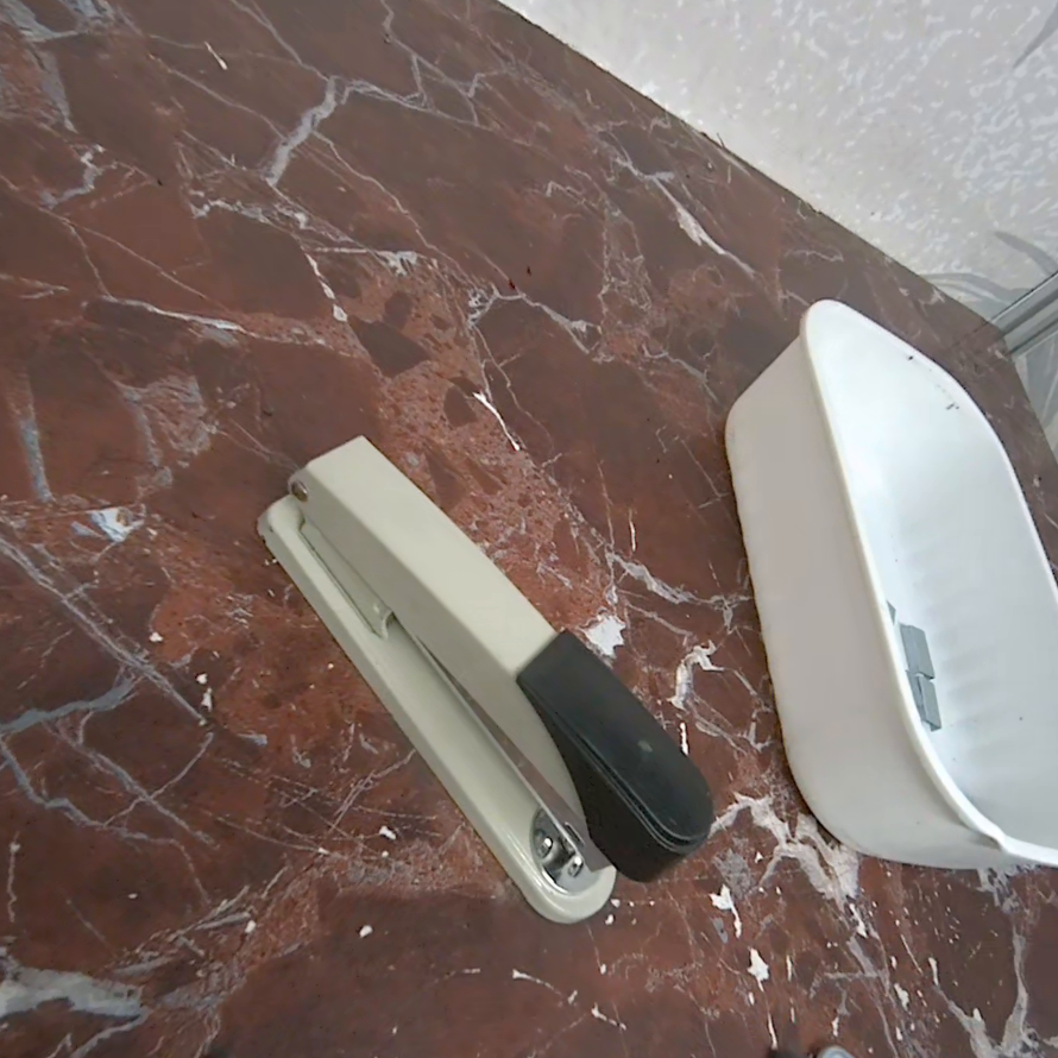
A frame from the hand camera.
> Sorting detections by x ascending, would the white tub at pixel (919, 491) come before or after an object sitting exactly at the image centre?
After.
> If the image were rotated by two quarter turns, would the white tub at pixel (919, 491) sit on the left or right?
Left.
